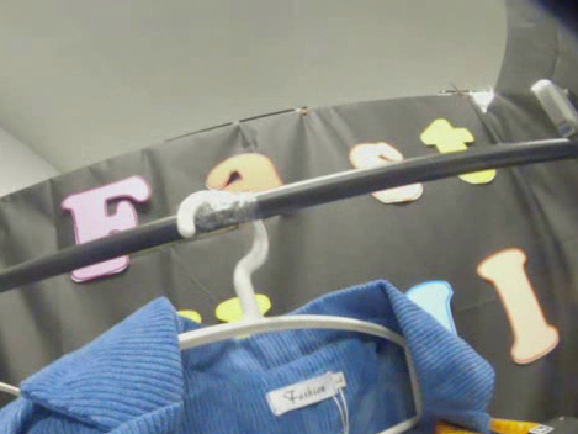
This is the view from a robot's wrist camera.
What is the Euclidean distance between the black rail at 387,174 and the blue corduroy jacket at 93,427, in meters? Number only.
0.238

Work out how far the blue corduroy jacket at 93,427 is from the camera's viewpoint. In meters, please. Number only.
0.112

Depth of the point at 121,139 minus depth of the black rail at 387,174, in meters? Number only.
2.404

